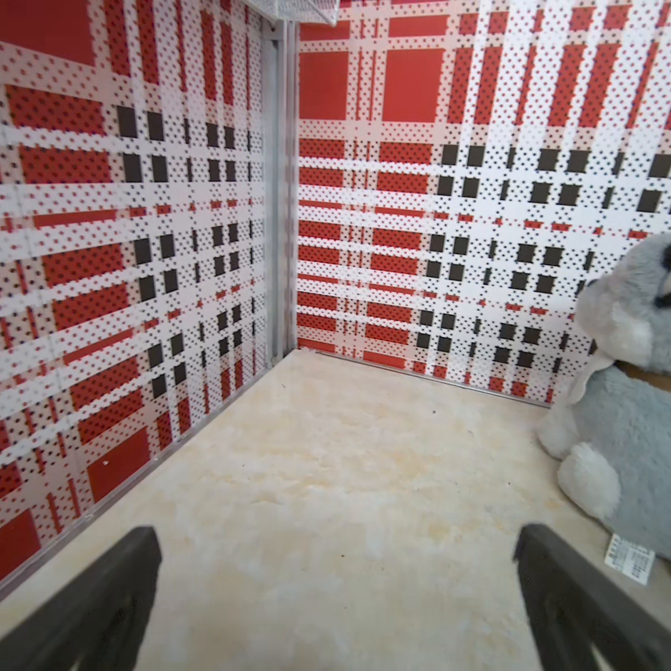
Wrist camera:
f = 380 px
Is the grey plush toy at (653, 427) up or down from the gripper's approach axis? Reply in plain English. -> Move the gripper down.
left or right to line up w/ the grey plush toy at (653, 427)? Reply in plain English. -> Hmm, right.
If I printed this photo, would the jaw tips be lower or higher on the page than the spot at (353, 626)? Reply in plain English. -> The jaw tips are higher in the photo.
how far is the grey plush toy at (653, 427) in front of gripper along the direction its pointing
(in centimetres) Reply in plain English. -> 15.8cm or so.
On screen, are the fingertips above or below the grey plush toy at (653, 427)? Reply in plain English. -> In the image, the fingertips are below the grey plush toy at (653, 427).
